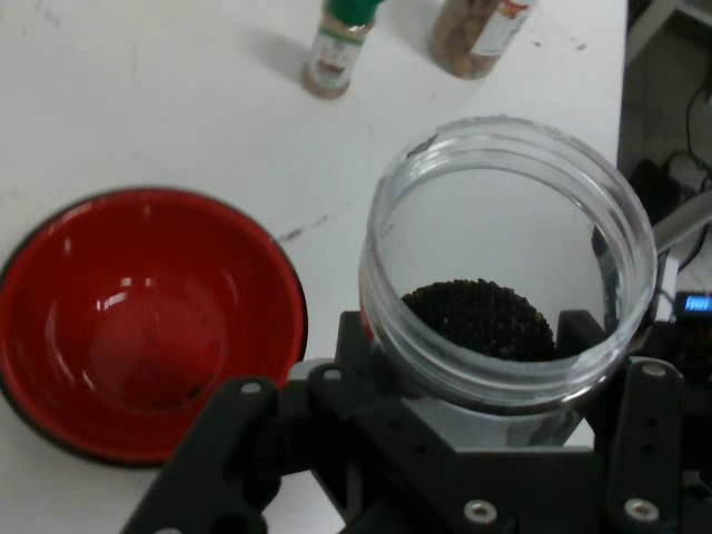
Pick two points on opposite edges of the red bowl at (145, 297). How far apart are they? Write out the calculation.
Actual size ≈ 15.2 cm
Opposite edges: (12, 402), (267, 234)
Size in the image = √((267 − 12)² + (402 − 234)²) = 305 px
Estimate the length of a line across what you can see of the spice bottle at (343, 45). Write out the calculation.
Actual size ≈ 3.2 cm
Opposite edges: (316, 36), (360, 51)
Size in the image = √((360 − 316)² + (51 − 36)²) = 46 px
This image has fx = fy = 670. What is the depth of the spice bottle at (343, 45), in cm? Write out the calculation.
Distance from the camera = focal length × actual size / size in the image = 670 × 3.2 / 46 = 46.6 cm
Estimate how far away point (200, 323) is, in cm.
40.9
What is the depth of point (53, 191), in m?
0.423
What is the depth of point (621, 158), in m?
1.358
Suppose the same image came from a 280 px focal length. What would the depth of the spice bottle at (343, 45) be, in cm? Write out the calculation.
Distance from the camera = focal length × actual size / size in the image = 280 × 3.2 / 46 = 19.5 cm
